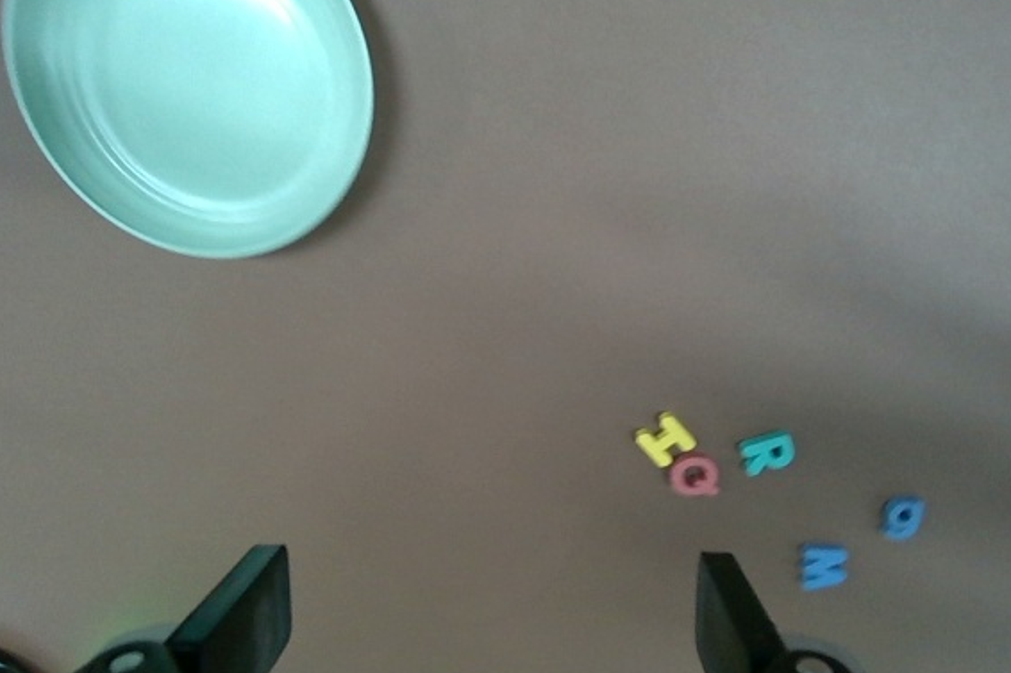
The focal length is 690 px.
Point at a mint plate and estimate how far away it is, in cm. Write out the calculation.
Position in the image: (190, 68)
Edges: (8, 73), (372, 73)
Size in pixels = 372 − 8 = 364 px
Real size ≈ 19.8 cm
Distance = focal length × real size ÷ size in pixels = 690 × 19.8 ÷ 364 = 37.5 cm
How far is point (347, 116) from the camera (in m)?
0.397
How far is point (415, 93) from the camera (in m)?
0.402
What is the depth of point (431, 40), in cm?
39.1
